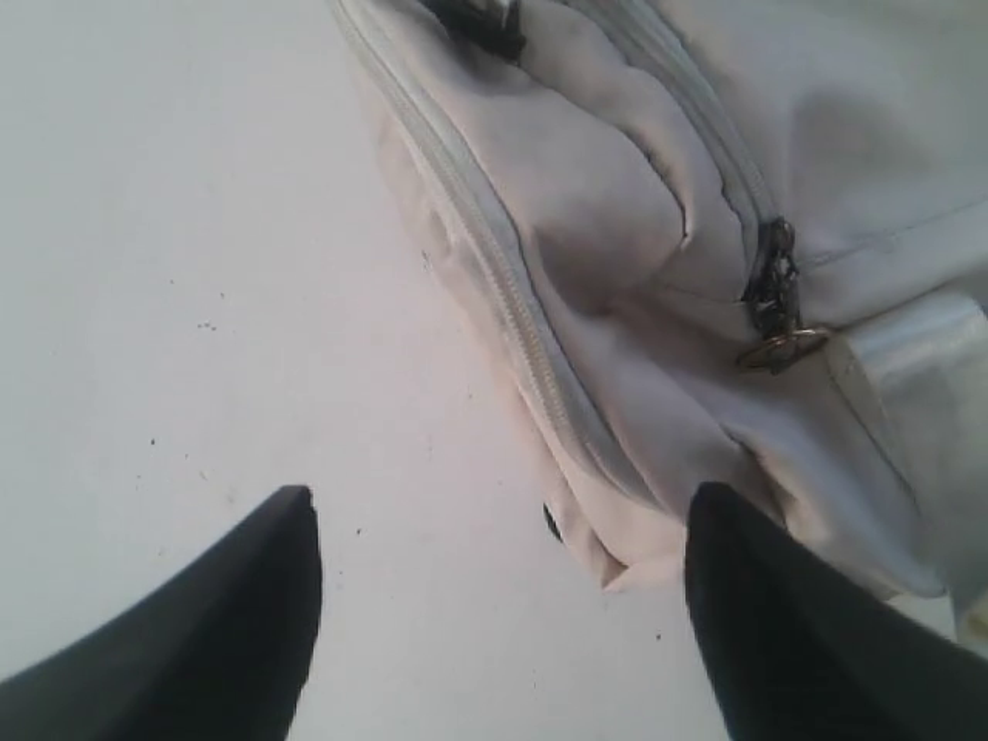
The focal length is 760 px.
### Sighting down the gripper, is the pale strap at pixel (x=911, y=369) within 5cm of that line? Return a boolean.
False

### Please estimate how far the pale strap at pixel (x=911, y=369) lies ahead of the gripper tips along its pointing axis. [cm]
8.7cm.

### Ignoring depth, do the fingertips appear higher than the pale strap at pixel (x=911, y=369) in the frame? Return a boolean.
False.

